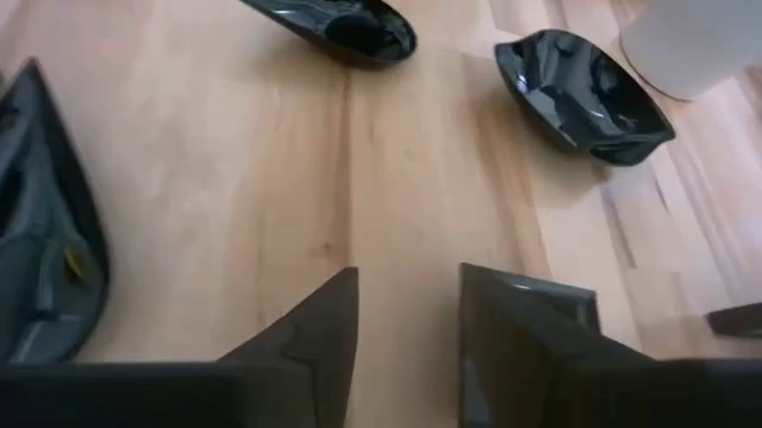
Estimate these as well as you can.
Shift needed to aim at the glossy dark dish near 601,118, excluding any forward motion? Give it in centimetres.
11.1 to the right, 3.2 up
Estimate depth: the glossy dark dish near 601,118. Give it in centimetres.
20.9
